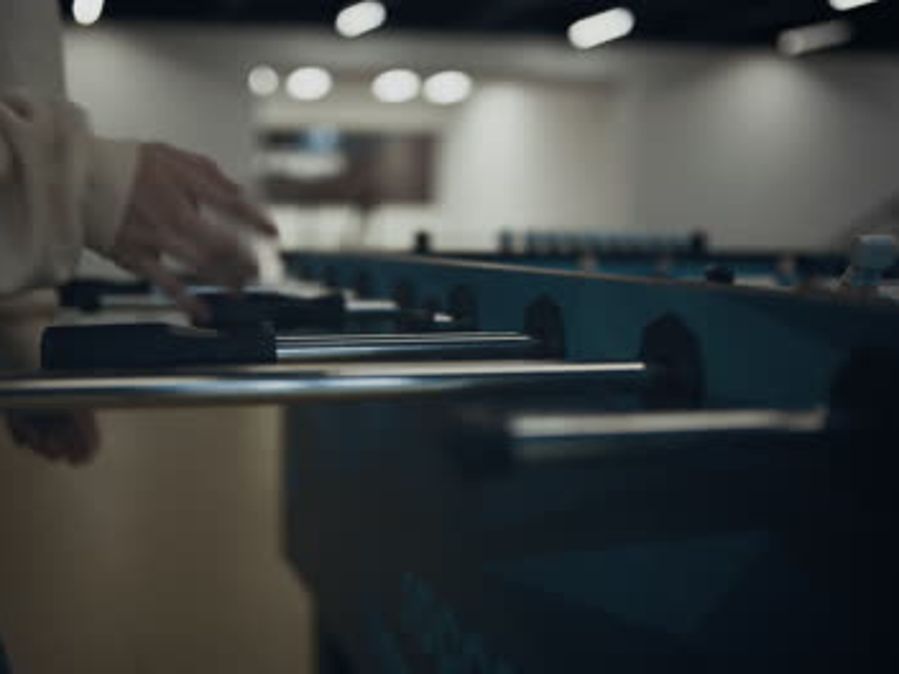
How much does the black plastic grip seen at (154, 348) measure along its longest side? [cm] 12.5cm
